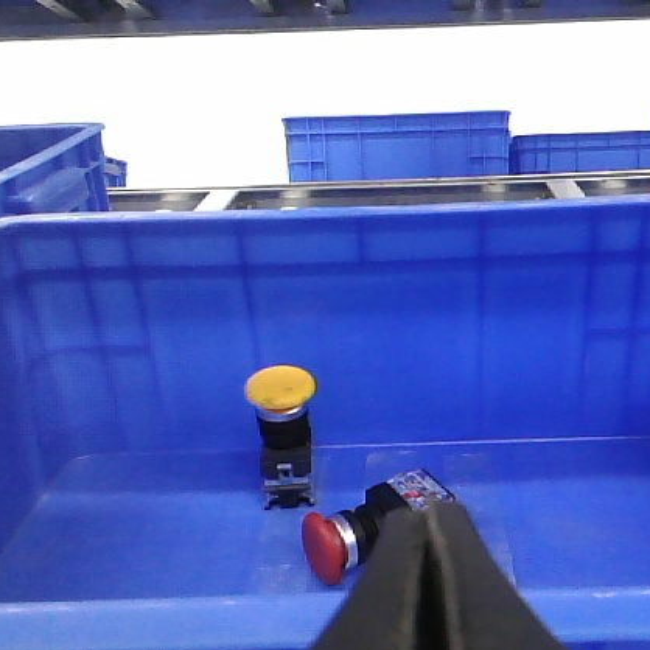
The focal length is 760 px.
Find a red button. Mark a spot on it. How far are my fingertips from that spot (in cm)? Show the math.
Where the fingertips would meet: pixel (427, 563), depth: about 11.7 cm
Red button: pixel (325, 548), depth: about 36.4 cm
Forward = object depth - fingertip depth = 36.4 - 11.7 = 24.7 cm
Right of the fingertips: about -4.7 cm
Down from the fingertips: about 5.9 cm
Distance = sqrt(forward^2 + right^2 + down^2) = sqrt(24.7^2 + (-4.7)^2 + 5.9^2) = 25.8 cm
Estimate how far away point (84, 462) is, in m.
0.486
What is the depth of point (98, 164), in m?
0.672
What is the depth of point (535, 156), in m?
1.373
